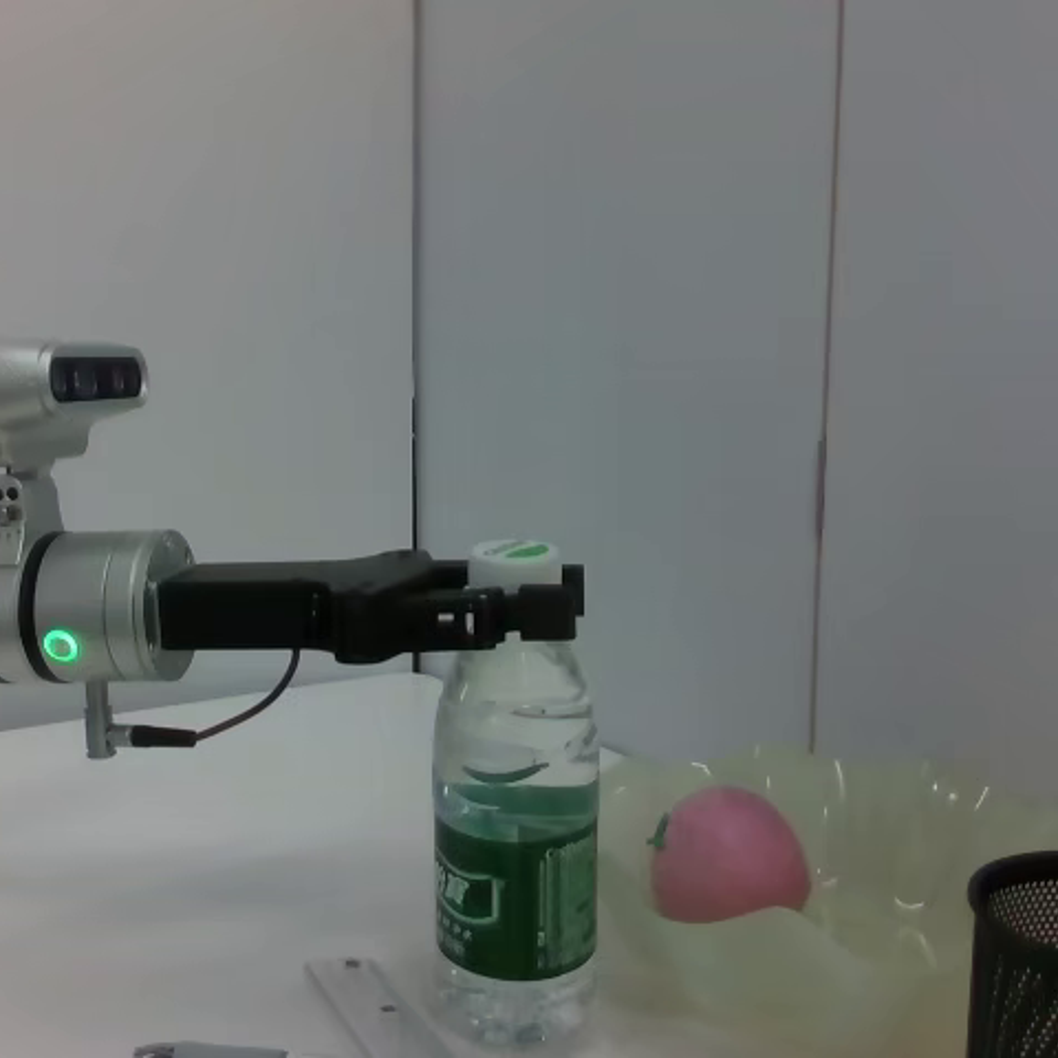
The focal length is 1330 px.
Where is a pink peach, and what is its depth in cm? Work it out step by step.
Location: (732, 856)
Edges: (650, 863), (798, 841)
Apparent span = sqrt((798 - 650)**2 + (863 - 841)**2) = 150 px
Physical span ~ 6.2 cm
Distance from the camera = focal length * physical span / apparent span = 1330 * 6.2 / 150 = 55.0 cm
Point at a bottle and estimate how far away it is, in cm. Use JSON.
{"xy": [514, 880], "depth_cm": 46.9}
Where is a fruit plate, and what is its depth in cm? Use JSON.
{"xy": [882, 929], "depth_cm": 58.3}
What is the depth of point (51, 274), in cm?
88.8
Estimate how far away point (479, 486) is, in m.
0.949
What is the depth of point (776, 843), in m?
0.557
